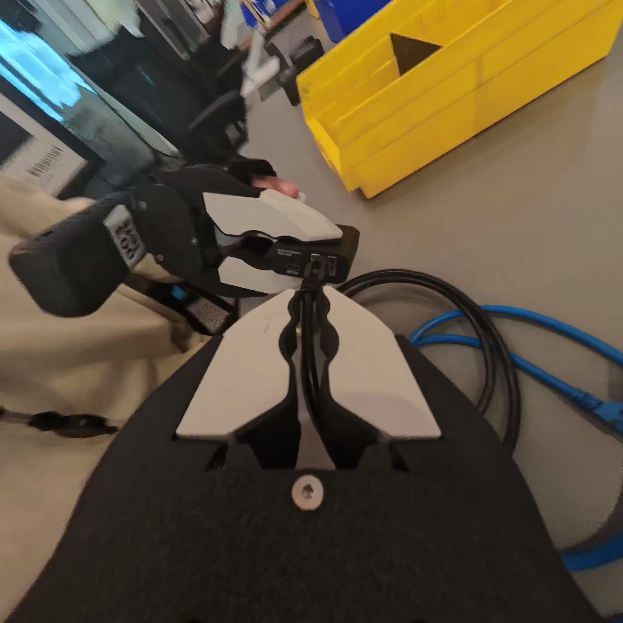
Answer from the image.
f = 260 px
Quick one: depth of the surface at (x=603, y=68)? 0.260 m
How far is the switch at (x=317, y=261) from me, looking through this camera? 0.158 m
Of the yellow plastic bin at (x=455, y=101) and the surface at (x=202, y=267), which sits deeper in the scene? the yellow plastic bin at (x=455, y=101)
